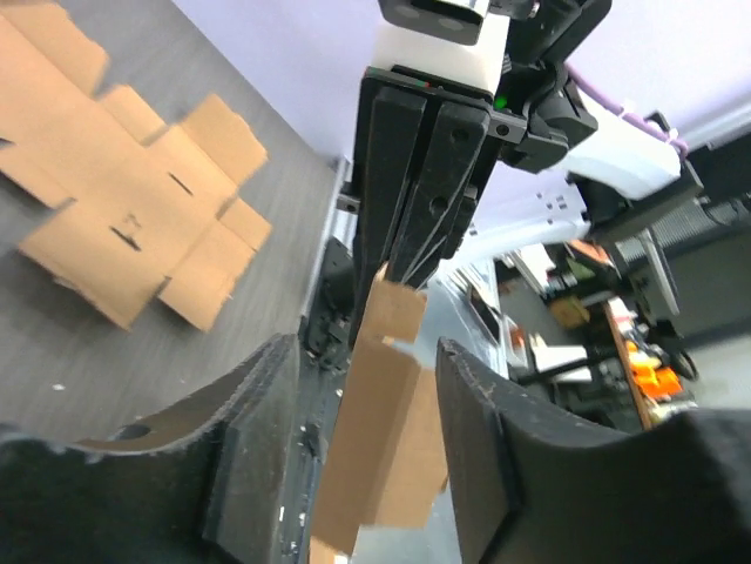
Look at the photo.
**Question:** Estimate the distance from the fingertips to the box @ [153, 222]. No need to be exact.
**Answer:** About 372 mm

